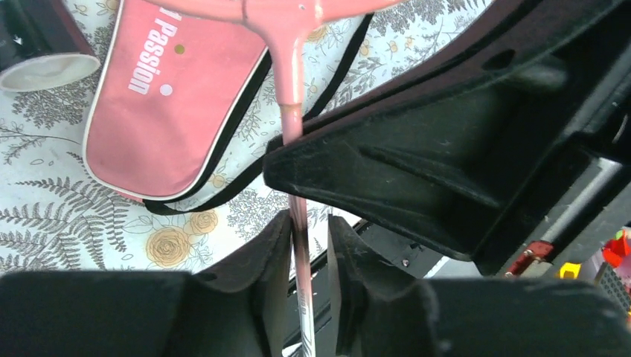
[request] Is the pink cover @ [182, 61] inside 20in of the manipulator's finger tips?
[reply] Yes
[request] how far left-right is the strap @ [158, 208] relative to the hand
Use inches. Use signs: + is left.
[reply] +5.5
